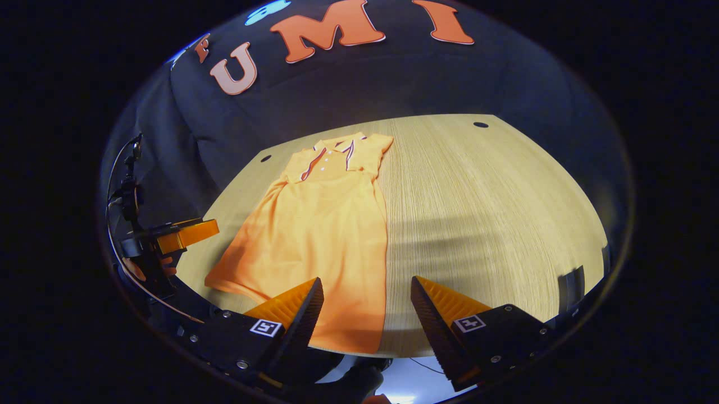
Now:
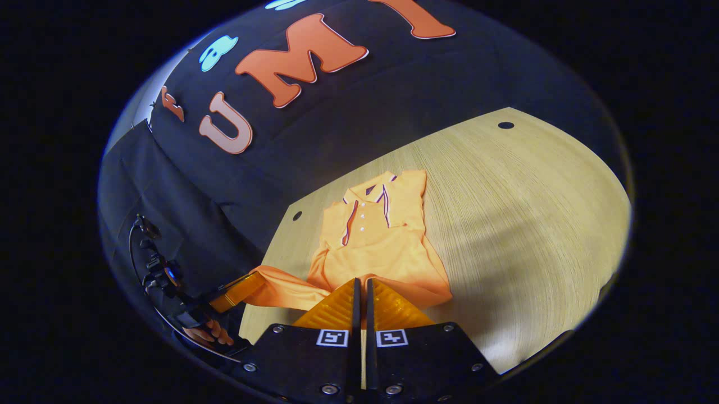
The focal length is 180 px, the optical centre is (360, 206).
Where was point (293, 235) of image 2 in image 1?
[256, 173]
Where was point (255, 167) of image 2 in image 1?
[244, 109]
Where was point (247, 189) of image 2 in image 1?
[228, 130]
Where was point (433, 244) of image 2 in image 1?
[381, 187]
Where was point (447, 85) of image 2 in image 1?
[441, 80]
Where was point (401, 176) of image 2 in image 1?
[370, 137]
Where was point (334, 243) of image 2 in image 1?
[293, 177]
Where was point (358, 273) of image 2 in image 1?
[307, 202]
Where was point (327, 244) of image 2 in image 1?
[287, 177]
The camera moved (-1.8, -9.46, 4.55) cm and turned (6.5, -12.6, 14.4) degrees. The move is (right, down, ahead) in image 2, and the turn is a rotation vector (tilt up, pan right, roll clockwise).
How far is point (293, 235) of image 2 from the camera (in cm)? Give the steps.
In image 1: (256, 173)
Lens distortion: too large to triangulate
Estimated depth ≈ 56.5 cm
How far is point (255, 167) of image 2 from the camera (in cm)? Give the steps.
In image 1: (244, 109)
Lens distortion: too large to triangulate
Estimated depth ≈ 66.4 cm
